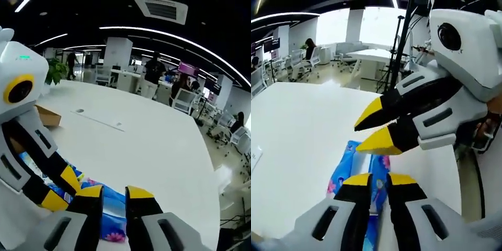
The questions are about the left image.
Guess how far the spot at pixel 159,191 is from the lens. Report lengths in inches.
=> Close to 9.7 inches.
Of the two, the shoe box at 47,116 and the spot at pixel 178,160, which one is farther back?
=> That's the spot at pixel 178,160.
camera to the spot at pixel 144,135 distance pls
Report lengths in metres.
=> The spot at pixel 144,135 sits about 0.449 metres away.
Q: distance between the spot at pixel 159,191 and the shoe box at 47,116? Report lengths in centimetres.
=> 40.3 centimetres or so.
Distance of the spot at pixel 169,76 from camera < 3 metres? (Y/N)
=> N
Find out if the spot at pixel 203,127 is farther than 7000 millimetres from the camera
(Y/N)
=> N
